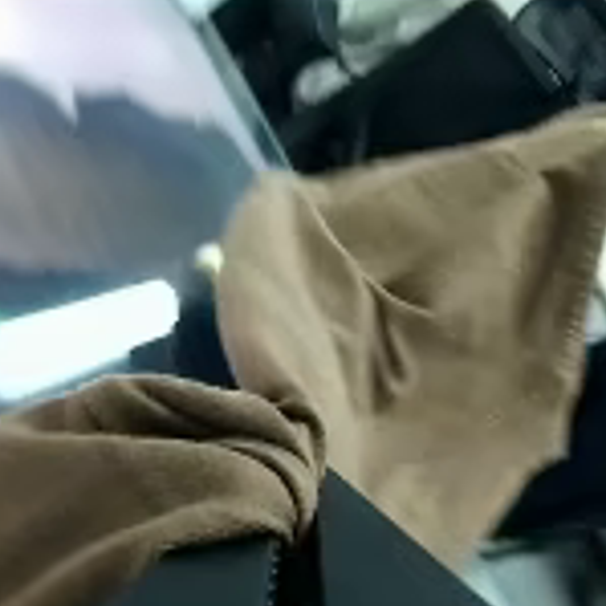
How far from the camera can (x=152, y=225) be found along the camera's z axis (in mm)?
978

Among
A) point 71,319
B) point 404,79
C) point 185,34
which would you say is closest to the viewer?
point 71,319

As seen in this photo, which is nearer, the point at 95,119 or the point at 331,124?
the point at 95,119

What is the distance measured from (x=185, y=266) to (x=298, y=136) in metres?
1.004

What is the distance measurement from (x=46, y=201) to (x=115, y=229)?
0.269 ft

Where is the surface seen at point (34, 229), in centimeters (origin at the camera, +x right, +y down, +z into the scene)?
(-22.7, -6.2, 82.9)

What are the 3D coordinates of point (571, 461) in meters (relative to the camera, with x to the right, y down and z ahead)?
(0.467, 0.276, 1.691)

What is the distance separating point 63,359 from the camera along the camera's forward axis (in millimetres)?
783

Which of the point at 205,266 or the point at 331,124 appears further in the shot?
the point at 331,124

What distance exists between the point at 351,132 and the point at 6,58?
3.534ft

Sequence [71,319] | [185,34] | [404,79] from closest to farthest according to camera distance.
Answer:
[71,319], [185,34], [404,79]

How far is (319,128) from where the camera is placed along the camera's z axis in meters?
1.931

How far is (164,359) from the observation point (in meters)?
0.892

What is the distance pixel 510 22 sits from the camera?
174.9cm

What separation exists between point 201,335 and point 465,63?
1.040 m

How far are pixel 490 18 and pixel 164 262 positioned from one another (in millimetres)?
1027

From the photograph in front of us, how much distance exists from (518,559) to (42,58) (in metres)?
2.704

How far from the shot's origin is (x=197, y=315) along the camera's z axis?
0.967 metres

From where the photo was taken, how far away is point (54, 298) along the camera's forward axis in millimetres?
809

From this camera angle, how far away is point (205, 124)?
1.165 metres

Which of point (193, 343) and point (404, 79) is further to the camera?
point (404, 79)

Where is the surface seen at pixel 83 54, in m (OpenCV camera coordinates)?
(-0.226, -0.255, 1.014)

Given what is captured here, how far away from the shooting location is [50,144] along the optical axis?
0.906 meters
